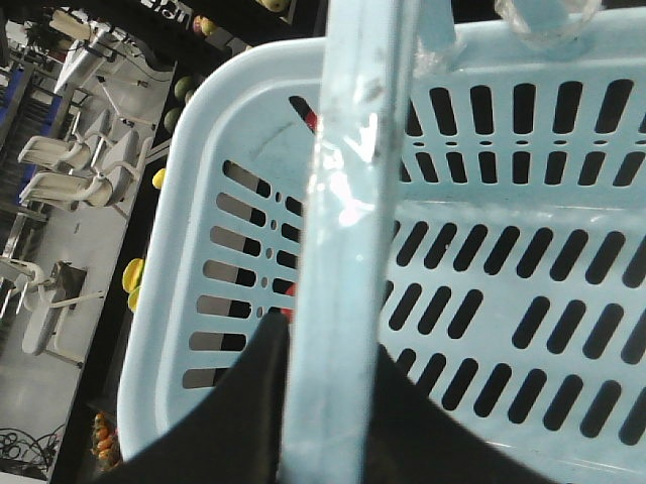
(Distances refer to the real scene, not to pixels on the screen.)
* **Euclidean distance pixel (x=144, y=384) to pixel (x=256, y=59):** 5.7 in
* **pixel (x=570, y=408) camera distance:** 10.8 in
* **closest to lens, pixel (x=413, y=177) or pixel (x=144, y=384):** pixel (x=144, y=384)
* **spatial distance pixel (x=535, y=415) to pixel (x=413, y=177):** 5.9 in
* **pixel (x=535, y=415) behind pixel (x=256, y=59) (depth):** 2.4 in
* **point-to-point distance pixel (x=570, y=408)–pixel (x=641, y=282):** 3.1 in
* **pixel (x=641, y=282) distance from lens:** 10.8 in
